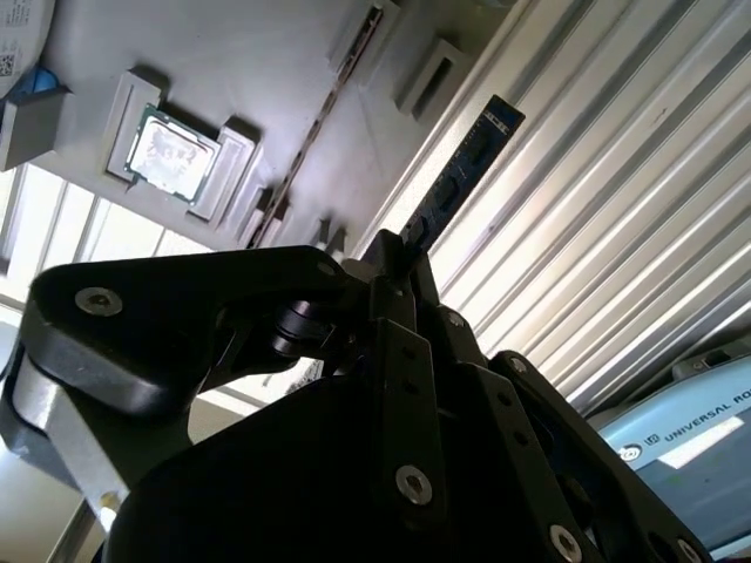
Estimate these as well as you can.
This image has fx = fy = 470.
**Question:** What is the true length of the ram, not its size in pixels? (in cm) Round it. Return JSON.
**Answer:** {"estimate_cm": 5}

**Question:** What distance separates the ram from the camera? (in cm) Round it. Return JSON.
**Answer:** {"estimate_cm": 13}

